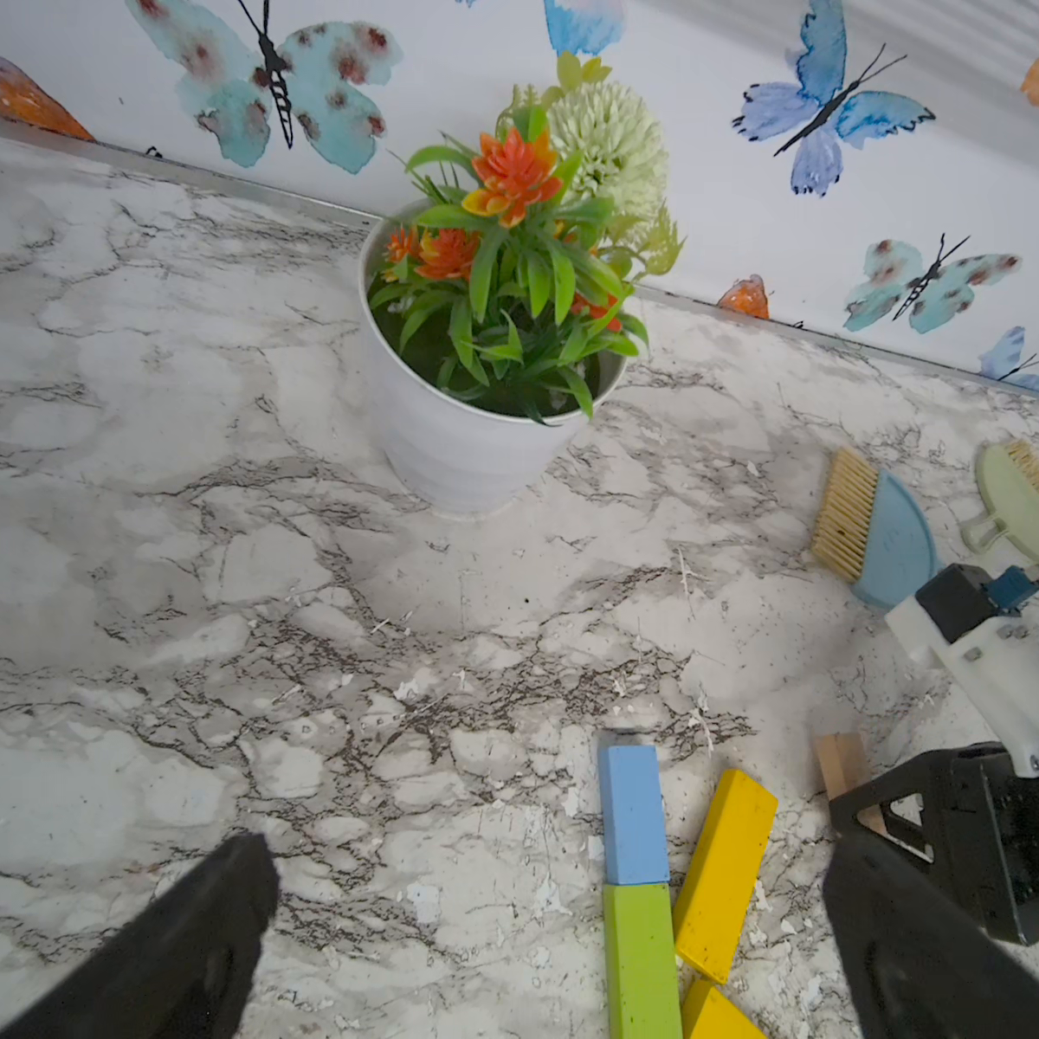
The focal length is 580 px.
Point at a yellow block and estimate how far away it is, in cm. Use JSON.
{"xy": [719, 885], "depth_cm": 29.4}
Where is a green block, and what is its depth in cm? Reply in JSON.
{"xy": [644, 1008], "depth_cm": 26.2}
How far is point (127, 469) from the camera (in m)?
0.299
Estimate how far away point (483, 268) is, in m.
0.185
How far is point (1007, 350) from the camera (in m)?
0.606
